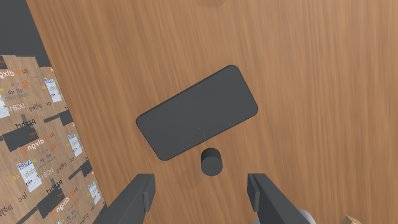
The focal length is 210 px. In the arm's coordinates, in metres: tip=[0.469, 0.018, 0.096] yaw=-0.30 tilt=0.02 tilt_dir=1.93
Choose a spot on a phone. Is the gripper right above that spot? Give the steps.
Phone: pixel (198, 113)
Spot straight below the gripper: (202, 113)
Offset right in the image ≈ -0.004 m
Offset up in the image ≈ 0.001 m
Image right, in the arm's axes = (cos(yaw), sin(yaw)) = (cos(-0.30), sin(-0.30)) = (0.955, -0.296)
Image up, in the arm's axes = (-sin(yaw), cos(yaw)) = (0.296, 0.955)
Move = offset right × image right + offset up × image up = -0.004 × (0.955, -0.296) + 0.001 × (0.296, 0.955) = (-0.004, 0.002) m
New position = tip + move = (0.469, 0.018) + (-0.004, 0.002) = (0.465, 0.020) m
Length of the move = √((-0.004)² + 0.002²) = 0.004 m
Lined up (within 0.02 m)? 0.004 < 0.02, so yes
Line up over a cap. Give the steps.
Cap: pixel (210, 162)
Spot straight below the gripper: (202, 113)
Offset right in the image ≈ 0.011 m
Offset up in the image ≈ -0.055 m
Image right, in the arm's axes = (cos(yaw), sin(yaw)) = (cos(-0.30), sin(-0.30)) = (0.955, -0.296)
Image up, in the arm's axes = (-sin(yaw), cos(yaw)) = (0.296, 0.955)
Move = offset right × image right + offset up × image up = 0.011 × (0.955, -0.296) + (-0.055) × (0.296, 0.955) = (-0.006, -0.056) m
New position = tip + move = (0.469, 0.018) + (-0.006, -0.056) = (0.463, -0.038) m
Length of the move = √((-0.006)² + (-0.056)²) = 0.056 m
Lined up already (within 0.02 m)? 0.056 ≥ 0.02, so no
